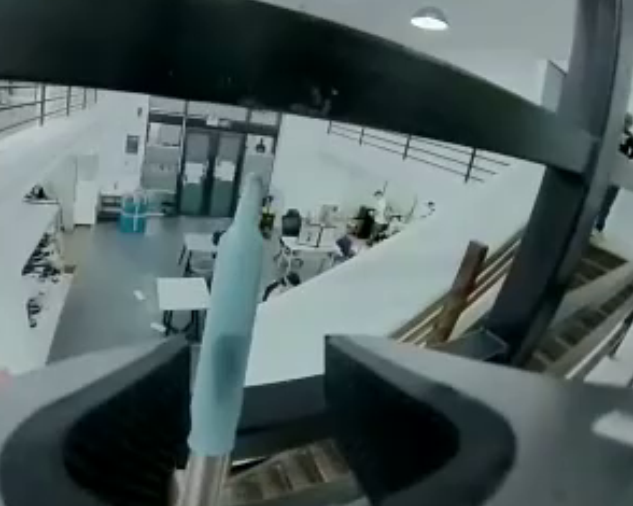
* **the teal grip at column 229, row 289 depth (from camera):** 0.12 m
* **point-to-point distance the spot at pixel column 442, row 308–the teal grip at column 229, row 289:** 3.36 m
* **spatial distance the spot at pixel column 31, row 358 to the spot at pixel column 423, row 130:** 4.29 m
